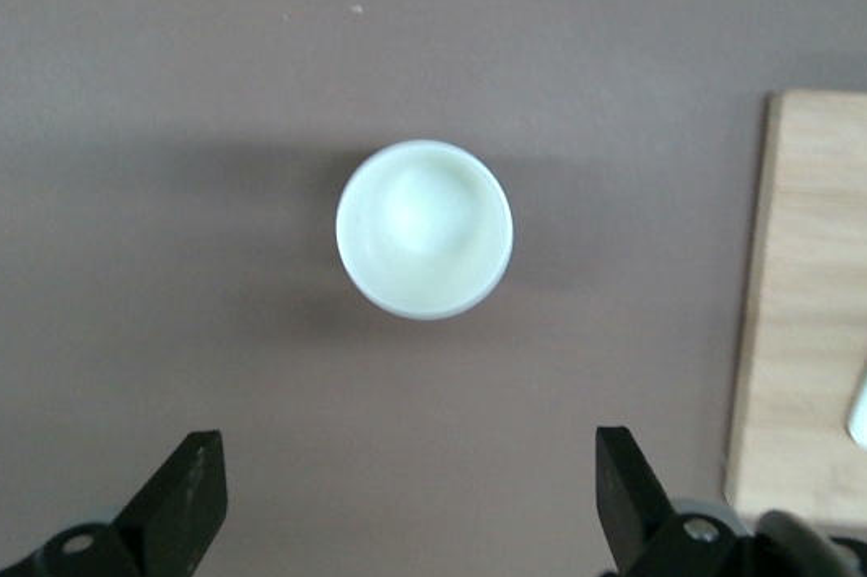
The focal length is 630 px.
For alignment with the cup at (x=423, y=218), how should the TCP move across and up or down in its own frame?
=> Left 0.1 inches / up 1.3 inches
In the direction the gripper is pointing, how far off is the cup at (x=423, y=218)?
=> About 7.4 inches
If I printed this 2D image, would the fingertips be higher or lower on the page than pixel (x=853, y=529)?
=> Higher
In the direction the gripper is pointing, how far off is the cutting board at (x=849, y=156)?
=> About 6.8 inches
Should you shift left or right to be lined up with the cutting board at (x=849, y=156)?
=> Right
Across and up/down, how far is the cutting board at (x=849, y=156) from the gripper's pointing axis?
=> Right 8.8 inches / up 2.7 inches
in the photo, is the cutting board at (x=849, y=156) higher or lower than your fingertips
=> Higher
